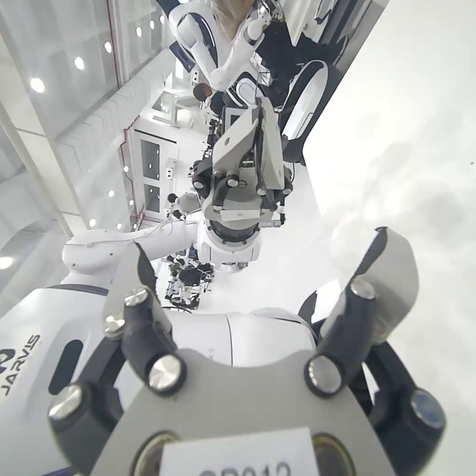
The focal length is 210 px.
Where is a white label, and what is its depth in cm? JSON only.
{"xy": [280, 457], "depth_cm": 4.3}
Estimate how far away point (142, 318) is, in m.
0.07
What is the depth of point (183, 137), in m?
5.45
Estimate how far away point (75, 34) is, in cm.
375.4
